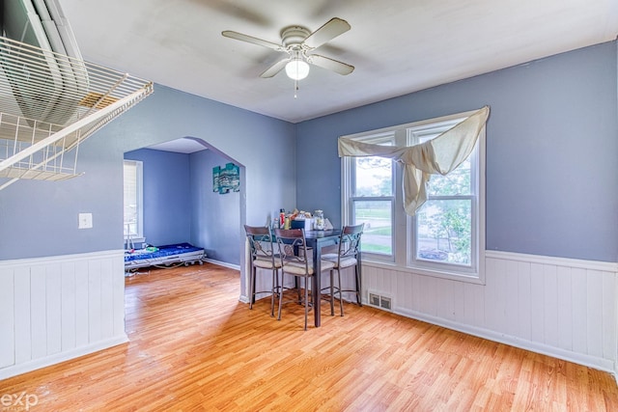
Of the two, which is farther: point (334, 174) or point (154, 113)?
point (334, 174)

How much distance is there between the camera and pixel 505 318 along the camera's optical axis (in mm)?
2559

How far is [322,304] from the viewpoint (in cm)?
351

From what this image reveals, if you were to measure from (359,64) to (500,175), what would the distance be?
1.54 m

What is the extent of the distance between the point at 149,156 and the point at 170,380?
4.85 metres

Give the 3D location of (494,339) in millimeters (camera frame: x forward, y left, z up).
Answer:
(2598, -1621, -1162)

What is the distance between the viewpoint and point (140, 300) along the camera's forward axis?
12.0ft

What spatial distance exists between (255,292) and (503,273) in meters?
2.48

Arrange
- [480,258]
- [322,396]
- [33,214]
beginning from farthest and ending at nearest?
[480,258] → [33,214] → [322,396]

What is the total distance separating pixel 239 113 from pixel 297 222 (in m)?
1.49

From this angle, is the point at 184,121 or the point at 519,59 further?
the point at 184,121

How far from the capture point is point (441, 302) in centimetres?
292

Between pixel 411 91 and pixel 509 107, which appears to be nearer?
pixel 509 107

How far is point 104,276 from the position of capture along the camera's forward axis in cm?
253

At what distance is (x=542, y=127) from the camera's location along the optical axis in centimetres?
238

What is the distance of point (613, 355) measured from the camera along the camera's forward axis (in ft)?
6.94

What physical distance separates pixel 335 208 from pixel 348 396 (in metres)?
2.23

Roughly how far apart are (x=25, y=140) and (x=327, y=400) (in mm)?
2173

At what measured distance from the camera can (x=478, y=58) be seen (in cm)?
238

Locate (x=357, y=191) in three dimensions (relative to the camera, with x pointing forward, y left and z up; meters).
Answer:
(3.64, -0.60, 0.18)

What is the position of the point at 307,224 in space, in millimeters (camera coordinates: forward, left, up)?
(3602, 18, -222)

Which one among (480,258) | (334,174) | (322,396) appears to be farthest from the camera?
(334,174)

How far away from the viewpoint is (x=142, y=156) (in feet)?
18.7
